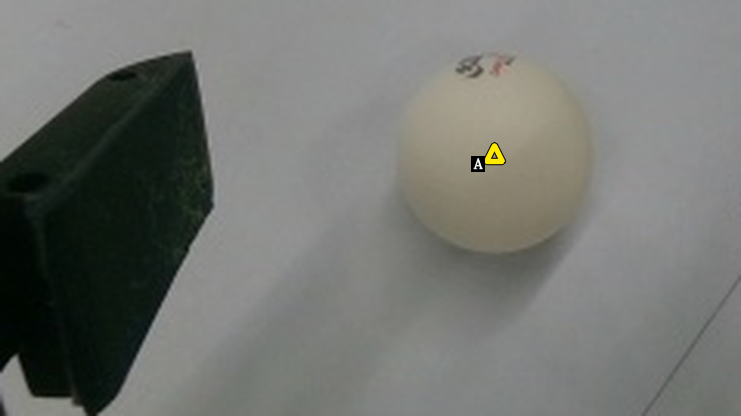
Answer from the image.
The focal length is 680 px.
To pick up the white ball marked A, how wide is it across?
3.7 cm
